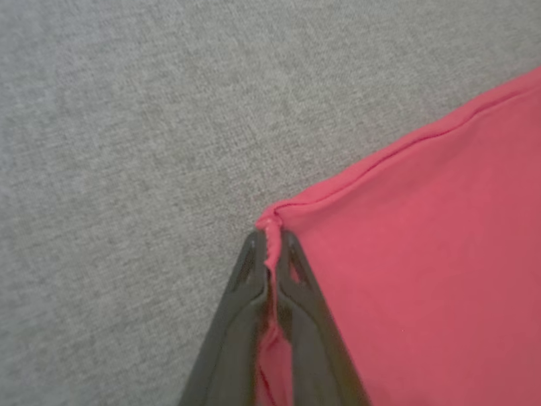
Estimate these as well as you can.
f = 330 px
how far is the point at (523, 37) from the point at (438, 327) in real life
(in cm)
About 14.3cm apart.

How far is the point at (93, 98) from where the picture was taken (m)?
Close to 0.099m.

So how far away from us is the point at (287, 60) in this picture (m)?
I'd estimate 0.118m.

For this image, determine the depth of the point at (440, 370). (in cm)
It's roughly 9.8cm from the lens.

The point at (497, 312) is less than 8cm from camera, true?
No.

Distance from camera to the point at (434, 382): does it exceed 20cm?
No.

